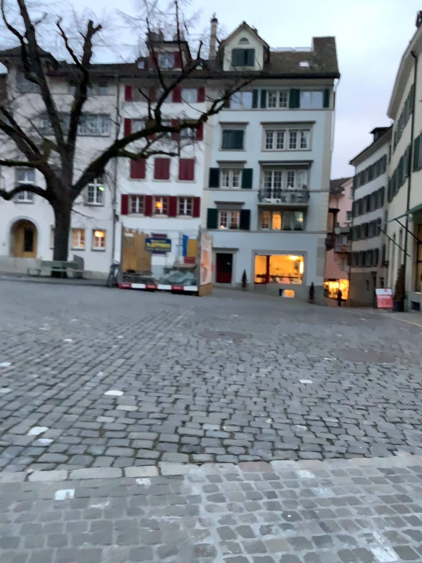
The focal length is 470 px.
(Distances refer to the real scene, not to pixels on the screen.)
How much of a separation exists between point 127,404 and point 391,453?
82.4 inches

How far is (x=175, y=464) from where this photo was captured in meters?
2.89

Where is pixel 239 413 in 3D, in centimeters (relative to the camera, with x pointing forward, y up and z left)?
(394, -116, -25)

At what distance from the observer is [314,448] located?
3.26 meters

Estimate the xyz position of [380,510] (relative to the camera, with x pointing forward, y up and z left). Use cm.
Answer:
(244, -122, -88)

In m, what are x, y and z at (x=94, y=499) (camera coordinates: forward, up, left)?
(2.40, -1.14, 0.59)

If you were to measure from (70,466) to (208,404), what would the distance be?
157 centimetres

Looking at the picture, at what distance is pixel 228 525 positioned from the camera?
87.6 inches

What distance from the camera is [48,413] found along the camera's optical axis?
3.68 meters

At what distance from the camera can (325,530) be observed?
7.32 feet

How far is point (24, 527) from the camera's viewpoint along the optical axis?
2.11 meters

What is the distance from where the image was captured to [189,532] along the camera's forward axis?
2164 mm

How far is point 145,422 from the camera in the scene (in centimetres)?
361

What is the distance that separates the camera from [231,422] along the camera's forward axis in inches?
146
